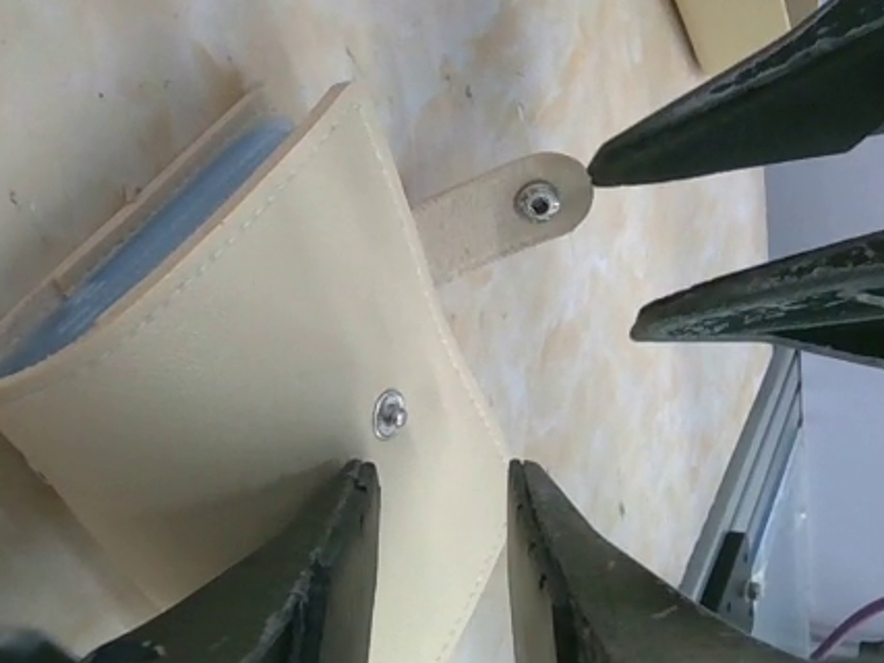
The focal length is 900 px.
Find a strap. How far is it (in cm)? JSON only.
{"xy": [522, 204], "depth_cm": 19.1}
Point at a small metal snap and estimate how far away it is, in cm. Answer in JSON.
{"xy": [388, 407], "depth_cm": 15.3}
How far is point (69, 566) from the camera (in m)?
0.131
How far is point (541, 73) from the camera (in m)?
0.261
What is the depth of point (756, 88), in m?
0.161
